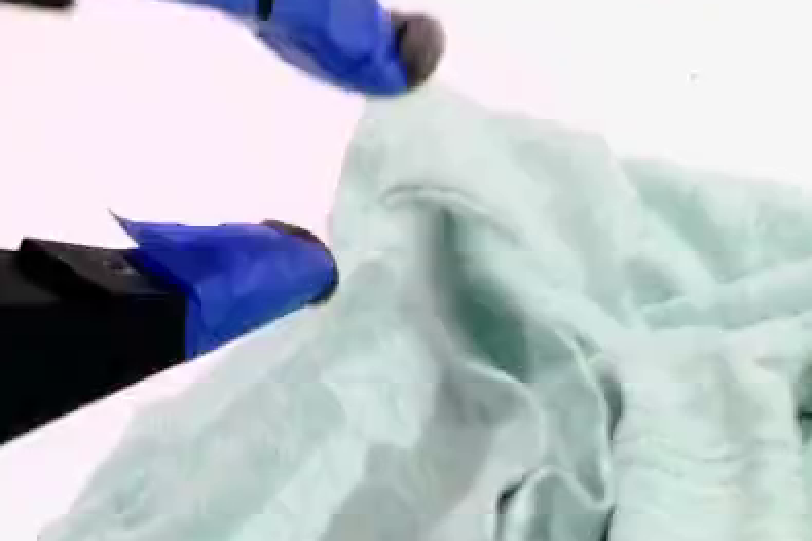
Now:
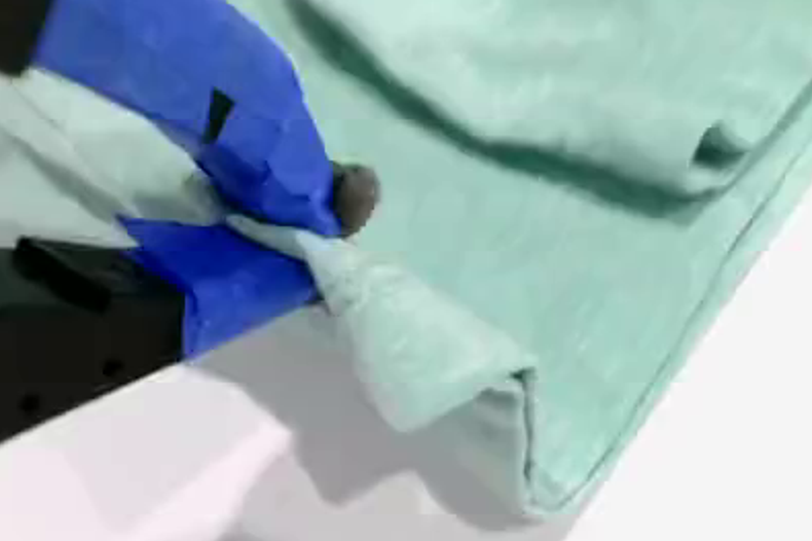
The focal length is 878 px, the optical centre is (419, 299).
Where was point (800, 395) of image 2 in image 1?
out of view
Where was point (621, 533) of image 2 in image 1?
out of view
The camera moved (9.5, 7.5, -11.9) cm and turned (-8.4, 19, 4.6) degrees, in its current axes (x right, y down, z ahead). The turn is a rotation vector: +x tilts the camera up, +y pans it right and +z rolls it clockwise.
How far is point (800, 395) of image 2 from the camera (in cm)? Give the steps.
In image 1: out of view, so can't triangulate
Depth ≈ 12.8 cm
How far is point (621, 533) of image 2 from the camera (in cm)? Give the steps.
In image 1: out of view, so can't triangulate
Depth ≈ 13.1 cm
